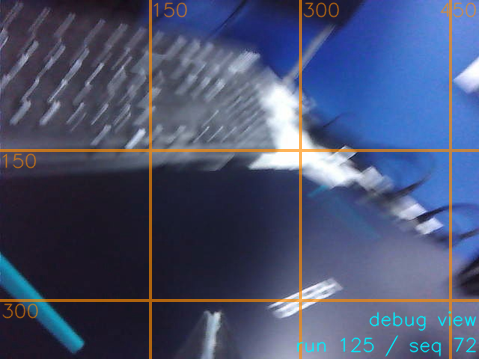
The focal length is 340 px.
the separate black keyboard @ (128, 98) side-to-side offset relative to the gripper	left 10 centimeters
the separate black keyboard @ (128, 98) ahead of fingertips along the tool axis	24 centimeters
